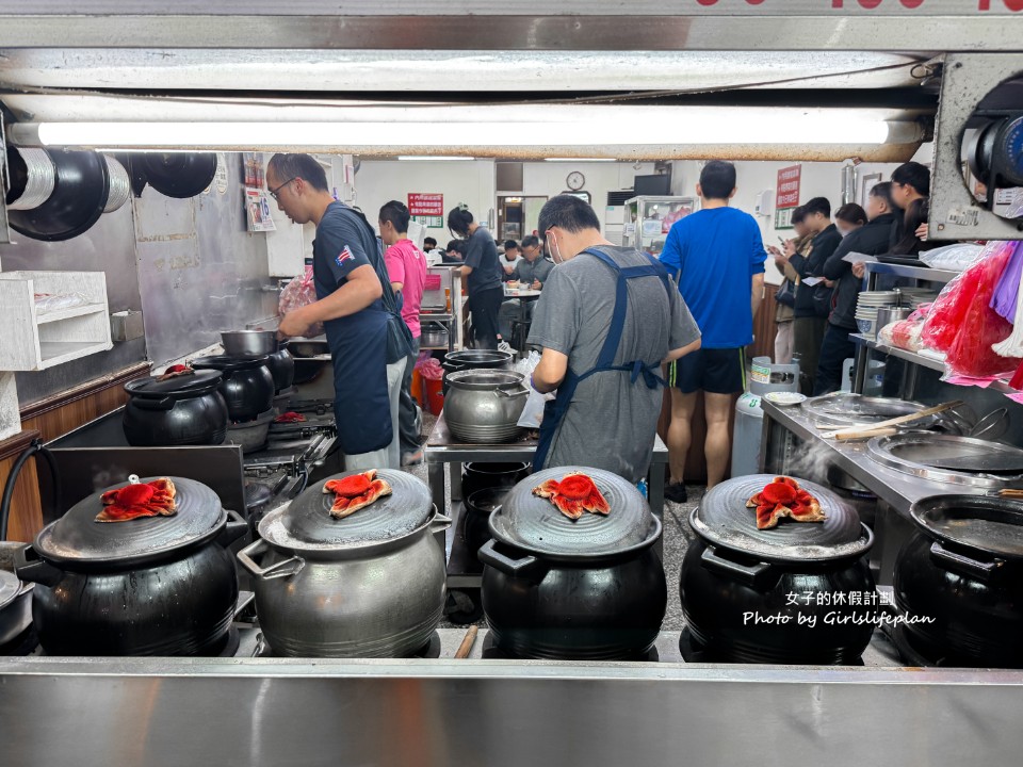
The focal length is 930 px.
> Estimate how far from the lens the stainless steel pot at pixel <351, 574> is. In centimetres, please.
That's 162.5 centimetres.
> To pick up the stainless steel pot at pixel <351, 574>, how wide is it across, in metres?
Approximately 0.337 metres.
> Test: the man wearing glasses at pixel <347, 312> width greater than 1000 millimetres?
No
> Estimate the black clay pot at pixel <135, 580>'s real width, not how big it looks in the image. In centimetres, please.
Probably around 35.4 centimetres.
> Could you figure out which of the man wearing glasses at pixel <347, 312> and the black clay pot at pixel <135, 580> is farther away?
The man wearing glasses sits farther back.
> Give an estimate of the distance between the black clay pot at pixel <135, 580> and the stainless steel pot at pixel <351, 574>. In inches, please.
Approximately 14.8 inches.
